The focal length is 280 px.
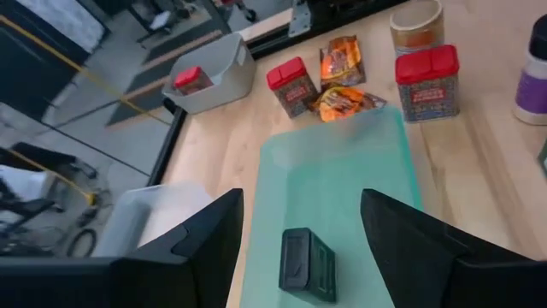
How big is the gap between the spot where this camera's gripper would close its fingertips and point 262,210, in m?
0.25

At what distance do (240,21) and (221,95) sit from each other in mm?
2613

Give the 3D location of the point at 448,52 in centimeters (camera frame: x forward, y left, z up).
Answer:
(30.8, -19.4, 11.7)

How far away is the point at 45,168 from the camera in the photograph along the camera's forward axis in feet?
8.73

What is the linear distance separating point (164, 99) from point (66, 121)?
14.085ft

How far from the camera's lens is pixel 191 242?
0.215 feet

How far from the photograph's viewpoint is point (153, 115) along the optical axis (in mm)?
2744

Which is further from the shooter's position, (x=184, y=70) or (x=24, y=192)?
(x=24, y=192)

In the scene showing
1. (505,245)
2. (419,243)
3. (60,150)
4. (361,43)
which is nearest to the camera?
(419,243)

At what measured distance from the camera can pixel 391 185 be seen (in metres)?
0.34

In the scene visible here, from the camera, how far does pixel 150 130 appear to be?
261.6 centimetres

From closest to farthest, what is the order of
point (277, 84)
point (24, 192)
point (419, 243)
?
point (419, 243) → point (277, 84) → point (24, 192)

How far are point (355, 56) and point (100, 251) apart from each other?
54.2 cm

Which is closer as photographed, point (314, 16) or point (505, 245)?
point (505, 245)

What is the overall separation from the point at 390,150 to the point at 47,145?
15.406 ft

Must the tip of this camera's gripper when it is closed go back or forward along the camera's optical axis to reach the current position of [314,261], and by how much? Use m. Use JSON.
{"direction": "forward", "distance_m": 0.151}

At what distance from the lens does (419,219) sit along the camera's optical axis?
7.6 centimetres

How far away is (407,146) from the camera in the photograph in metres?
0.32

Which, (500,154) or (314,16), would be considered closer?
(500,154)

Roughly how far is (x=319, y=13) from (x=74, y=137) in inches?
153.11

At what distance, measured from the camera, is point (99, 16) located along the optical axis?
530.8 centimetres

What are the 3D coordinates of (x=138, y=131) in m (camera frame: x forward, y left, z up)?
(2.732, 1.355, 0.251)

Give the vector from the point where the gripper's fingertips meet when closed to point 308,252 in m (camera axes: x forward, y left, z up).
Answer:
(0.148, -0.020, -0.070)

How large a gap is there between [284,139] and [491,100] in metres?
0.27

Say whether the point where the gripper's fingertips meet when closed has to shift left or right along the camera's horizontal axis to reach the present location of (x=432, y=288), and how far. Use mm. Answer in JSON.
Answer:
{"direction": "right", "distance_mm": 27}

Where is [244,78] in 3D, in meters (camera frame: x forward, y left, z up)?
(0.593, 0.066, 0.168)

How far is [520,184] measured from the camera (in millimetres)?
278
